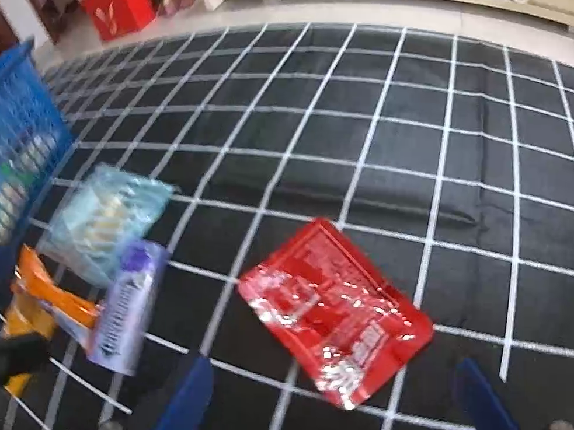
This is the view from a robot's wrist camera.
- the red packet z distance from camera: 0.167 metres
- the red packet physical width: 0.058 metres
